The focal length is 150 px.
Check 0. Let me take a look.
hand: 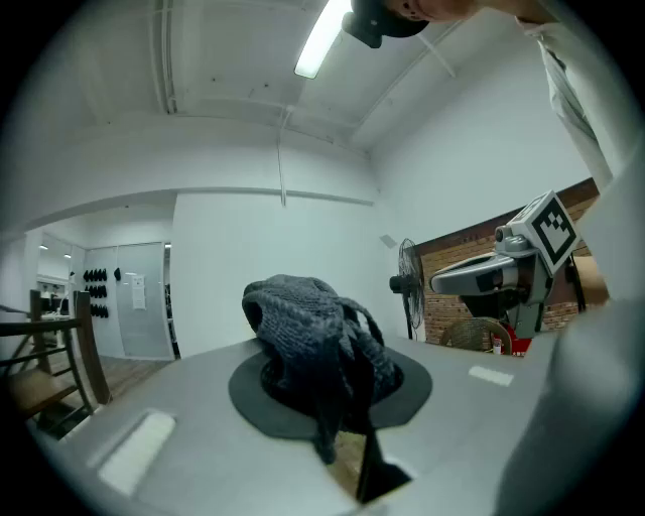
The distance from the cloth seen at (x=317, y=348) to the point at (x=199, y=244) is one hundred forty-two centimetres.
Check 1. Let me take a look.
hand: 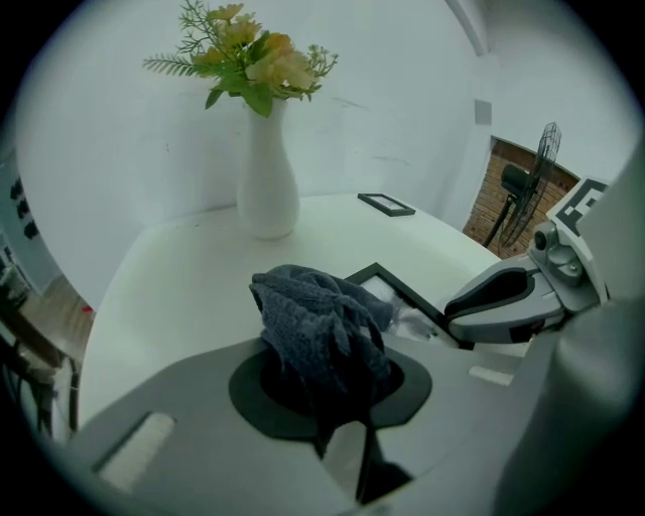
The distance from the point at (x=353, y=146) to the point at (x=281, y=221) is thirty-eight centimetres.
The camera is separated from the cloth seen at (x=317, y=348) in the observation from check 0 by seven centimetres.
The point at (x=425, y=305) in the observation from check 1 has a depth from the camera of fifteen centimetres.
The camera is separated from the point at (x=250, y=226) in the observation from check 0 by one hundred twenty-seven centimetres.
